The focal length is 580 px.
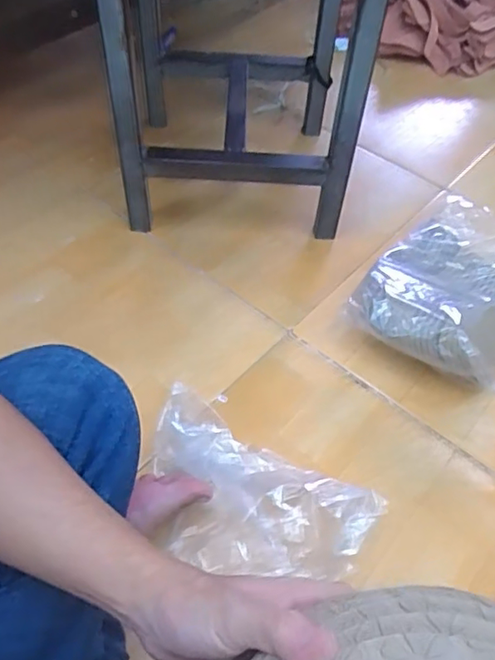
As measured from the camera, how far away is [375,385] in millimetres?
679

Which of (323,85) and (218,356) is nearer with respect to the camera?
(218,356)

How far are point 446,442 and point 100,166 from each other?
2.232 ft

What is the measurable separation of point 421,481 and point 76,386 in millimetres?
384

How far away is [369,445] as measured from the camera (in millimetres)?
631

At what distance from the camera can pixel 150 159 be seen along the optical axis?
2.403ft

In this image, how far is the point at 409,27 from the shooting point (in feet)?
3.683

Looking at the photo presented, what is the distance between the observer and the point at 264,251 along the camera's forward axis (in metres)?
0.821

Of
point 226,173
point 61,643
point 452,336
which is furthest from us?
point 226,173

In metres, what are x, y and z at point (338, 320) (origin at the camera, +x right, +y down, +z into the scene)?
(0.116, -0.013, 0.729)

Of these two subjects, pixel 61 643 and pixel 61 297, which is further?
pixel 61 297

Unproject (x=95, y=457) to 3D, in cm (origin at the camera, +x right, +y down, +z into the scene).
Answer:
(-10.2, 8.6, 39.1)

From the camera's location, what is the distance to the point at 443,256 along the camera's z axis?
76.5 centimetres

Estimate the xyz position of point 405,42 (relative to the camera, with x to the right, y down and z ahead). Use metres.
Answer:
(0.315, -0.571, 1.133)

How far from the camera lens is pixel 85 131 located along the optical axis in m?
1.015

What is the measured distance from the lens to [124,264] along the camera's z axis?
0.784 meters

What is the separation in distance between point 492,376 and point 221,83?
0.607m

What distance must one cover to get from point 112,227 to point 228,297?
0.220m

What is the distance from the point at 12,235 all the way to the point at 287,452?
510mm

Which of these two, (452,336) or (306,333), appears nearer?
(452,336)

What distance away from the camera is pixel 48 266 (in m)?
0.781

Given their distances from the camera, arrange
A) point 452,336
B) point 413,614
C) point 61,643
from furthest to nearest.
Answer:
1. point 452,336
2. point 61,643
3. point 413,614

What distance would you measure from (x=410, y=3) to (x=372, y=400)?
2.837 feet
